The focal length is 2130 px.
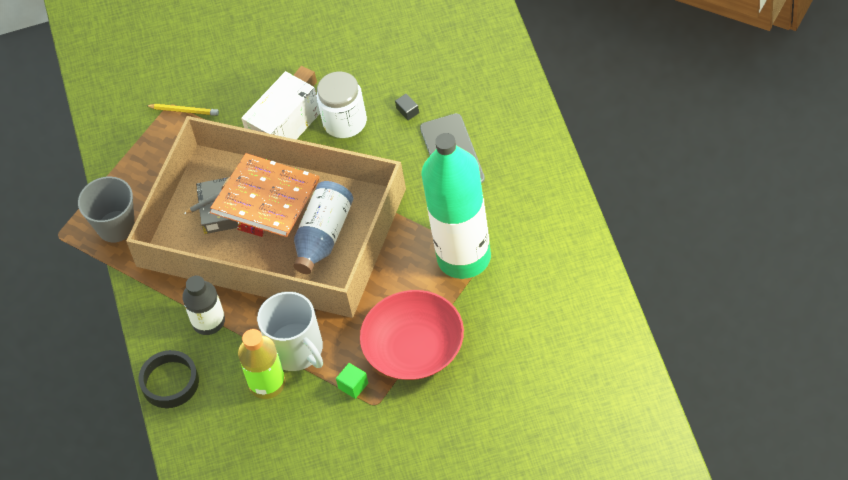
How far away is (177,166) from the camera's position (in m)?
3.549

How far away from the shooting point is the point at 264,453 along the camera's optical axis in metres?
3.270

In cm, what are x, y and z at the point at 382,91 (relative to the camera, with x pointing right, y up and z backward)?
(-7.1, 25.4, -364.0)

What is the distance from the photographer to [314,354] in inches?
128.91

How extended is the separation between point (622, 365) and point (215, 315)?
645 mm

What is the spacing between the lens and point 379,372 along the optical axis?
10.916 feet

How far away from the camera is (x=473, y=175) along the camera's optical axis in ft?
10.571

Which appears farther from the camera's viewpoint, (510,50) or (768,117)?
(768,117)

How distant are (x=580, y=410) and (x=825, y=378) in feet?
3.687

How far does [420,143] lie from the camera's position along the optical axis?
3.570 metres

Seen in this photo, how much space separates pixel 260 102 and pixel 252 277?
0.337 meters

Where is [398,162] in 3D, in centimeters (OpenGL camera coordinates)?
(-4.1, 12.6, -345.7)

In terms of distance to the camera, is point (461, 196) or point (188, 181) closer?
point (461, 196)

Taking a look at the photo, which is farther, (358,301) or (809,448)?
(809,448)

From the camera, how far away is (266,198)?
3.404m

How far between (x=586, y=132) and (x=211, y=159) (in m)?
1.262

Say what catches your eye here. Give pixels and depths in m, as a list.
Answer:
- mug [292, 330]: 3.383 m
- bottle [261, 365]: 3.244 m

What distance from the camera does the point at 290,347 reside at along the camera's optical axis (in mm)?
3287
